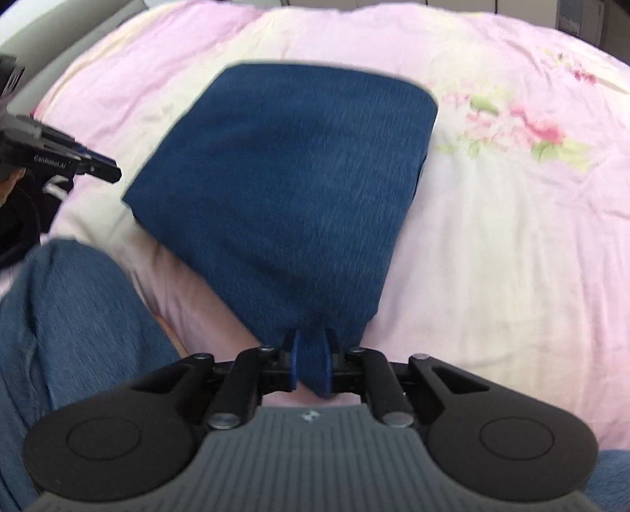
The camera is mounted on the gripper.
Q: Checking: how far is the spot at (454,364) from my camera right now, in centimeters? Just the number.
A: 15.7
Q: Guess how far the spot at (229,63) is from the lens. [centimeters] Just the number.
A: 47.8
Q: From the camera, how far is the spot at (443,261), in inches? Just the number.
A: 7.7
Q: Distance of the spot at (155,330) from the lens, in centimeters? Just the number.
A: 19.7
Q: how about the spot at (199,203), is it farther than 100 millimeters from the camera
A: Yes
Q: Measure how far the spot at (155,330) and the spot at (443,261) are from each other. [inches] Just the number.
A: 8.6
